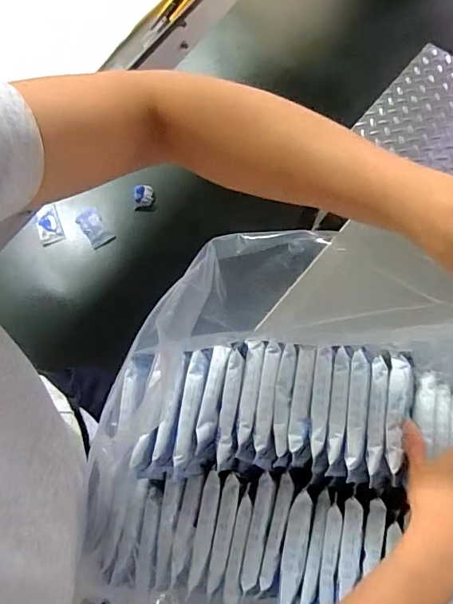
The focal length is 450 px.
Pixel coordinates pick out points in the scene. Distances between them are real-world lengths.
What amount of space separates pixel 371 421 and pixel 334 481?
0.098 metres

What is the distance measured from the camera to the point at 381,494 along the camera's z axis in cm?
49.2

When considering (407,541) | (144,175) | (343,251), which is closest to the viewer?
(343,251)

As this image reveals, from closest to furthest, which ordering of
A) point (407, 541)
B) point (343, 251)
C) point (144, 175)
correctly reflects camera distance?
point (343, 251)
point (407, 541)
point (144, 175)

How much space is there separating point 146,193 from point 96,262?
12.24 inches

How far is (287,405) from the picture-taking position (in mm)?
472

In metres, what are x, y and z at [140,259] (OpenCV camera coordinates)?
(-0.313, -0.156, 1.644)

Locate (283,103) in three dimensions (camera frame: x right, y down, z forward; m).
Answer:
(0.035, -0.123, 0.279)

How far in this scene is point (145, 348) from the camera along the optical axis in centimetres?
46.8

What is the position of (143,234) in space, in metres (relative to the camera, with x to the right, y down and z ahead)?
(-0.302, -0.244, 1.634)

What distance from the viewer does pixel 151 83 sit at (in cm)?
30.3

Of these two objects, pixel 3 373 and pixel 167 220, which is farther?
pixel 167 220

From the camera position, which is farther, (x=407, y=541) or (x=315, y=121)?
(x=407, y=541)

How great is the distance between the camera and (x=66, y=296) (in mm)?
1634

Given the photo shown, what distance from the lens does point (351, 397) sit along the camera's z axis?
0.457m

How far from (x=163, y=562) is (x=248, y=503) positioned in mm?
109

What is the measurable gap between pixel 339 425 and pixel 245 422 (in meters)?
0.094

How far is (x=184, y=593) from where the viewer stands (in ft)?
1.510

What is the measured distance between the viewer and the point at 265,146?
0.904ft

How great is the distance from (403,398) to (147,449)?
0.880ft

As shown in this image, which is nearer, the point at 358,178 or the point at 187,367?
the point at 358,178

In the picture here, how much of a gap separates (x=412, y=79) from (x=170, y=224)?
2.831ft

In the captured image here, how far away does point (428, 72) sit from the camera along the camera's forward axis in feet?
3.887
